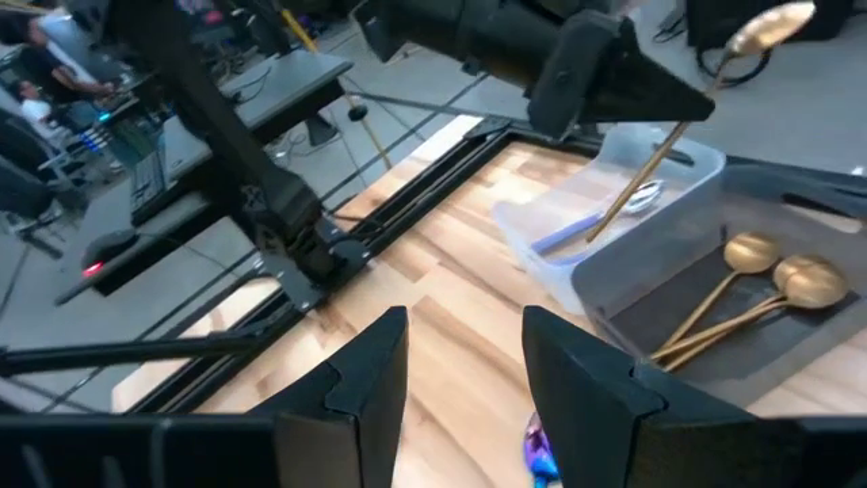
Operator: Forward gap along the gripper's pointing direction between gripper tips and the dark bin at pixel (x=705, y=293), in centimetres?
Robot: approximately 26.1 cm
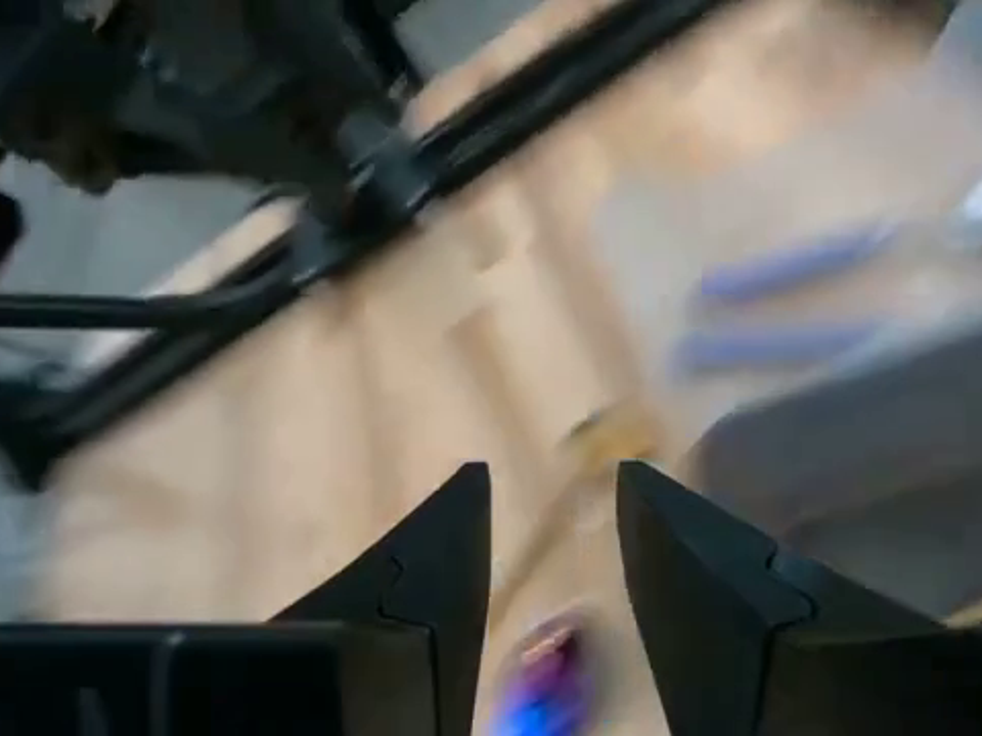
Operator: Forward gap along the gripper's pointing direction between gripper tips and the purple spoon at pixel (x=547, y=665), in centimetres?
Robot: approximately 10.5 cm
